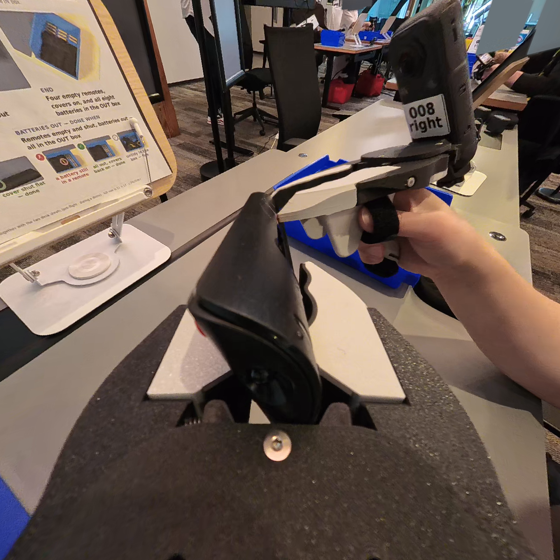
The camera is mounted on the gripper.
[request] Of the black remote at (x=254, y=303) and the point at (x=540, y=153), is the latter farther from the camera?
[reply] Yes.
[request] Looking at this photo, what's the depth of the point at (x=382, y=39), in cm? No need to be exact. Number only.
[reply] 378
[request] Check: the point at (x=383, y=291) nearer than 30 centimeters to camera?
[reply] No.
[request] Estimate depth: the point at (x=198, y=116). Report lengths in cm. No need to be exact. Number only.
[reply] 324
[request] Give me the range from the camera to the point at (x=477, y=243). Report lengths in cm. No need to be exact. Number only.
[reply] 20
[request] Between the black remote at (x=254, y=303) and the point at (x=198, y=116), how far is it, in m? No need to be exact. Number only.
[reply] 4.07
